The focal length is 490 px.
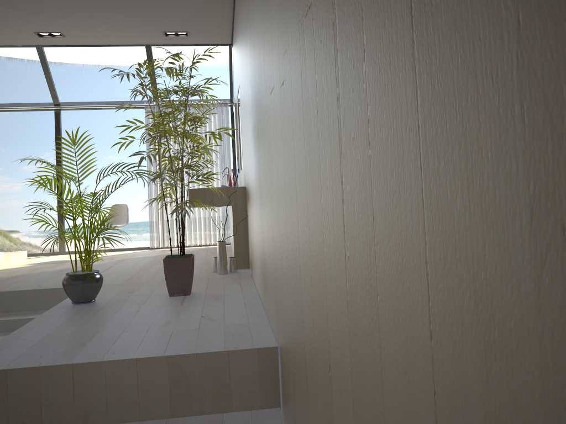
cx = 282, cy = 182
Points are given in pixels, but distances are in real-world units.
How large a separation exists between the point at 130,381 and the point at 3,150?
1561cm

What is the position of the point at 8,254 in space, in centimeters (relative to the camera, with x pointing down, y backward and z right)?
(86, -585, -329)

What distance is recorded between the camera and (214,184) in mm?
7013

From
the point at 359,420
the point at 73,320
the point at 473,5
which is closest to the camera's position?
the point at 473,5

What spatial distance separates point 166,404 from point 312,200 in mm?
1369

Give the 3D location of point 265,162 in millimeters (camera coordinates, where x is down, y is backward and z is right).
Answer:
(-104, -2453, -90)

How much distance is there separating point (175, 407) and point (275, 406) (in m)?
0.43

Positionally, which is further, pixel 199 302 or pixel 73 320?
pixel 199 302

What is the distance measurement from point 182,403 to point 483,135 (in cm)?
203

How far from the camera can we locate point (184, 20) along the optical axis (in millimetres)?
5644

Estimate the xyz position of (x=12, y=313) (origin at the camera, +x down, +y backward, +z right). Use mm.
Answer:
(1044, -3906, -2156)

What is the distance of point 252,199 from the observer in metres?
3.58

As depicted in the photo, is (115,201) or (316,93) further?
(115,201)

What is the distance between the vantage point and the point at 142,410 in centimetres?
206

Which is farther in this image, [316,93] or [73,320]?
[73,320]

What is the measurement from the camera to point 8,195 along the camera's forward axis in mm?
15300

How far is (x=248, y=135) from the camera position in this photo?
3789mm

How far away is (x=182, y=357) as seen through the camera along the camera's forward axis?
209cm

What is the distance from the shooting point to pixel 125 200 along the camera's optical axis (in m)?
16.9

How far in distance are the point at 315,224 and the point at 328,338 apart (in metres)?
0.26

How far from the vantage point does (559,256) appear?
32 centimetres

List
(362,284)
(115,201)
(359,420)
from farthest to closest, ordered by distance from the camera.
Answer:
(115,201) → (359,420) → (362,284)

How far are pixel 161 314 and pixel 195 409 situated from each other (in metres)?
0.87
